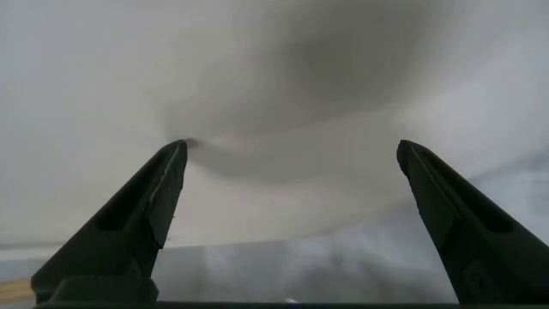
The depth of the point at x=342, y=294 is 66.7 cm.
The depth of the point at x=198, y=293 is 84.8 cm.
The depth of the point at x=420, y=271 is 58.3 cm.
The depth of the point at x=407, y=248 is 60.7 cm.
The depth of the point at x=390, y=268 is 61.8 cm.
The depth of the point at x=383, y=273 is 62.6 cm.
